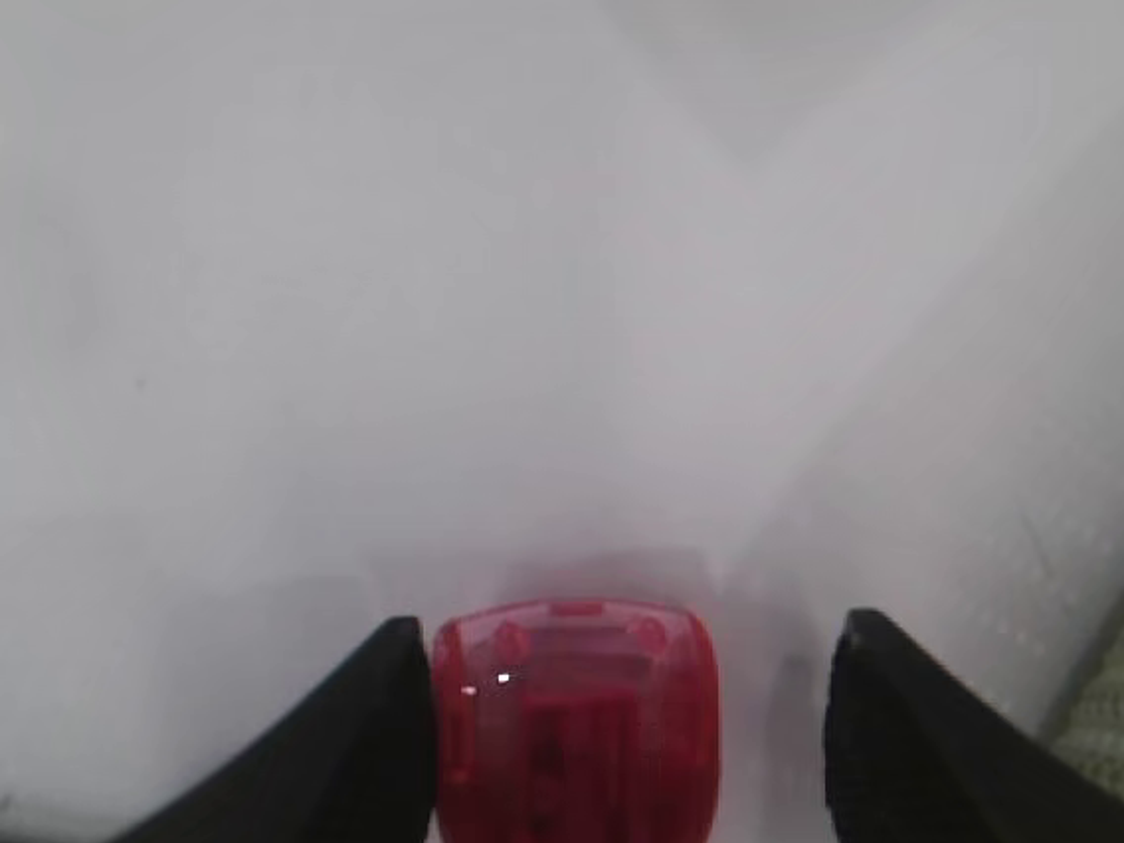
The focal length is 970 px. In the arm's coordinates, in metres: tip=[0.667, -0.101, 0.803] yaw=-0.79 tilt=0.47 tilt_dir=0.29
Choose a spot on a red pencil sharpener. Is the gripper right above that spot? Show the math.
Red pencil sharpener: pixel (576, 762)
Where the gripper would land: (620, 635)
Gap right in the image ≈ -0.006 m
Gap up in the image ≈ -0.016 m
Image right, in the arm's axes = (cos(yaw), sin(yaw)) = (cos(-0.79), sin(-0.79)) = (0.704, -0.710)
Image up, in the arm's axes = (-sin(yaw), cos(yaw)) = (0.710, 0.704)
Move = gap right × image right + gap up × image up = -0.006 × (0.704, -0.710) + (-0.016) × (0.710, 0.704) = (-0.016, -0.007) m
Target = tip + move = (0.667, -0.101) + (-0.016, -0.007) = (0.651, -0.108) m
Distance to move = √((-0.016)² + (-0.007)²) = 0.017 m
Lined up (within 0.02 m)? 0.017 < 0.02, so yes
